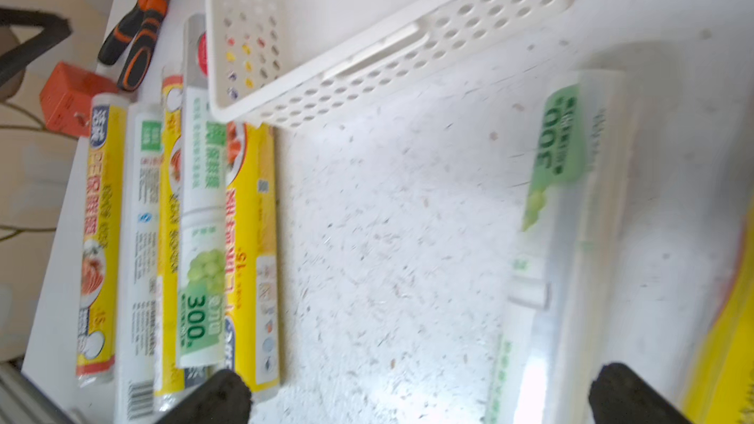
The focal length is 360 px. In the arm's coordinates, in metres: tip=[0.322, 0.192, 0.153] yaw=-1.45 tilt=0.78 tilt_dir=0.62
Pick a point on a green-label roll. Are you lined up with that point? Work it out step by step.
Green-label roll: at (558, 233)
Going straight down, the gripper lands at: (497, 332)
Error right in the picture: about 0.034 m
Error up in the picture: about 0.047 m
Picture right, in the arm's axes = (cos(yaw), sin(yaw)) = (cos(-1.45), sin(-1.45)) = (0.121, -0.993)
Picture up, in the arm's axes = (-sin(yaw), cos(yaw)) = (0.993, 0.121)
Move = error right * picture right + error up * picture up = 0.034 * (0.121, -0.993) + 0.047 * (0.993, 0.121) = (0.051, -0.028) m
Target = tip + move = (0.322, 0.192) + (0.051, -0.028) = (0.373, 0.164) m
Length of the move = sqrt(0.051^2 + (-0.028)^2) = 0.058 m
Lined up (within 0.02 m)? 0.058 >= 0.02, so no
